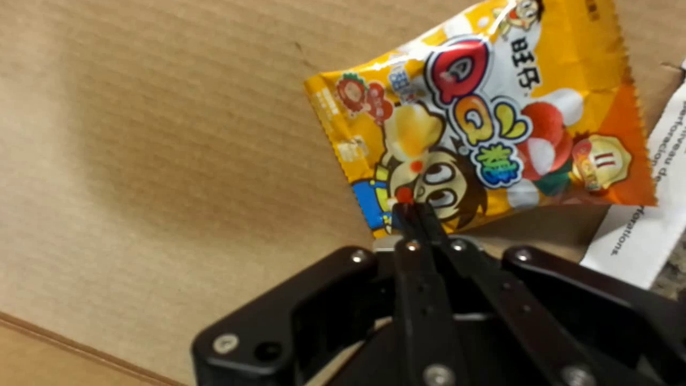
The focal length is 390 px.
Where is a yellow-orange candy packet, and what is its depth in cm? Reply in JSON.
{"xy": [482, 125], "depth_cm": 15.2}
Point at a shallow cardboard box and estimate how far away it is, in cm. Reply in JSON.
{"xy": [177, 200], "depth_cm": 19.5}
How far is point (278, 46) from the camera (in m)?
0.173
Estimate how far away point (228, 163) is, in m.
0.188
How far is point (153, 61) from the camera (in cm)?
18.1
